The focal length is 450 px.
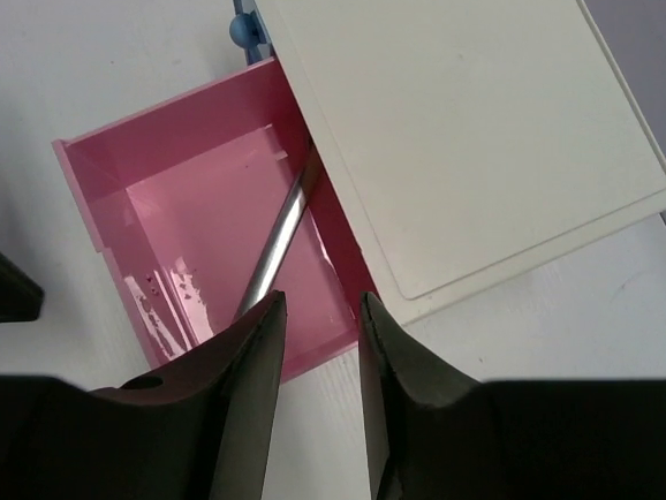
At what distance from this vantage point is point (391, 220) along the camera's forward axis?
0.215m

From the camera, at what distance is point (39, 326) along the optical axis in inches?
13.44

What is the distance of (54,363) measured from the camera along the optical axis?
0.338 metres

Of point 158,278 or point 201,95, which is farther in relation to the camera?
point 158,278

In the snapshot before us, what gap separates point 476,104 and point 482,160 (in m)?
0.030

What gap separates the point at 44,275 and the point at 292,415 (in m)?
0.219

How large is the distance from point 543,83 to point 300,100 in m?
0.127

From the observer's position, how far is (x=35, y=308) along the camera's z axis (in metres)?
0.235

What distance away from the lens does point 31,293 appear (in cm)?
23.2

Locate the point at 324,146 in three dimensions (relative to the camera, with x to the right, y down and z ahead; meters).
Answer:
(-0.004, -0.050, 0.219)

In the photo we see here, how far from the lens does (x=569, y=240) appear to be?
0.720 ft

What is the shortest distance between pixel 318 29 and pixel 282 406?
26.4 cm

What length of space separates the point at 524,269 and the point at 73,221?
330 mm

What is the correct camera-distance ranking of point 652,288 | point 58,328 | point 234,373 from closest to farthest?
1. point 234,373
2. point 58,328
3. point 652,288

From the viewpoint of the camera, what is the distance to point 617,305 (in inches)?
15.23

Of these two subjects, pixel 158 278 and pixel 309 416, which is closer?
pixel 158 278

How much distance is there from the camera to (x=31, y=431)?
33 millimetres

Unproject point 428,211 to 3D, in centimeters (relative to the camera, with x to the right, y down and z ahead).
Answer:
(4.6, -1.8, 21.6)

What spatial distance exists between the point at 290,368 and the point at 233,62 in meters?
0.268

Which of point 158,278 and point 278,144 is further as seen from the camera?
point 278,144

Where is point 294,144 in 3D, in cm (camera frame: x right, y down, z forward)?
(-2.5, -6.9, 29.7)

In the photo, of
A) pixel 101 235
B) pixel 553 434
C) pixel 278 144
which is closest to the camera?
pixel 553 434

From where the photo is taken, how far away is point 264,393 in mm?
112
